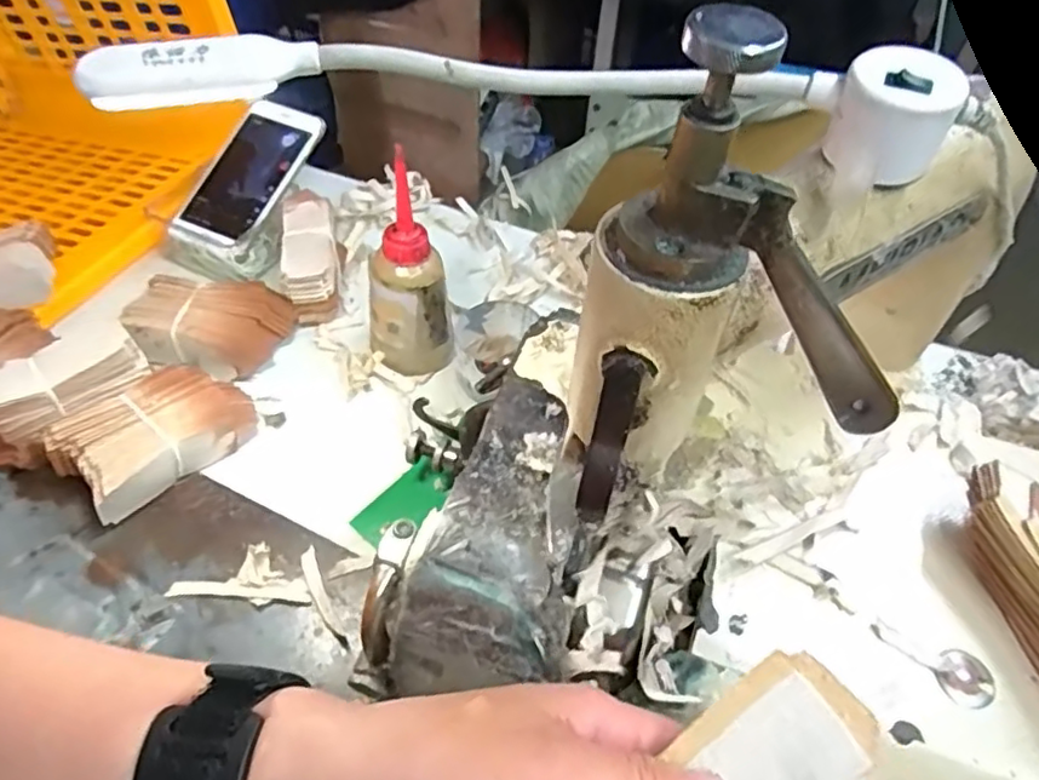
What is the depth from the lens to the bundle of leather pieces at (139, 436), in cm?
49.9
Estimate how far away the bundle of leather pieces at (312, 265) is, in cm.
60.3
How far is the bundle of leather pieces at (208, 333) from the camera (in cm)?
56.7
